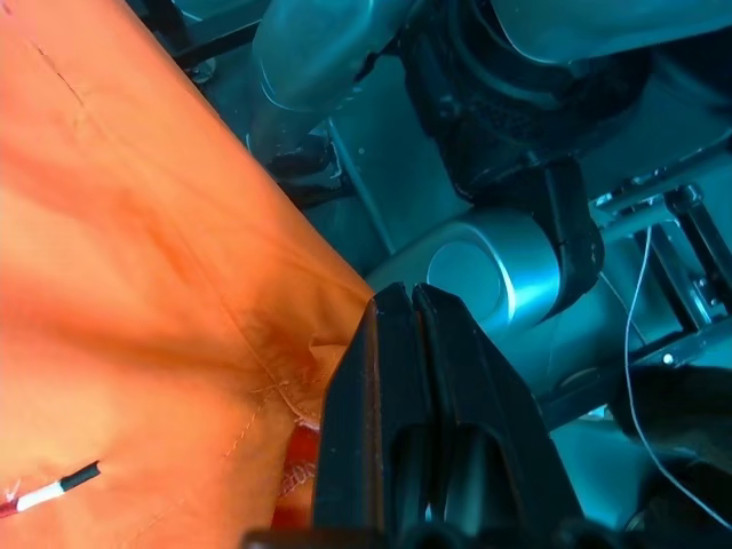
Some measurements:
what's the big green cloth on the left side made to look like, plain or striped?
the big cloth on the left is actually orange, not green, and it looks plain.
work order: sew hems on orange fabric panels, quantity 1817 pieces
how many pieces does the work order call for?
the work order calls for 1817 pieces.
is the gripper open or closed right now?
closed, or very nearly
Depth of the spot at (280, 383) from the viewer? Answer in centimetres.
Depth: 10.5 centimeters.
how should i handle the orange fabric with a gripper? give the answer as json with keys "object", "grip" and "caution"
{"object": "orange fabric", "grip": "pinch a fold of the cloth gently between the fingertips", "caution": "lift slowly and avoid pulling on the seams or loose threads"}
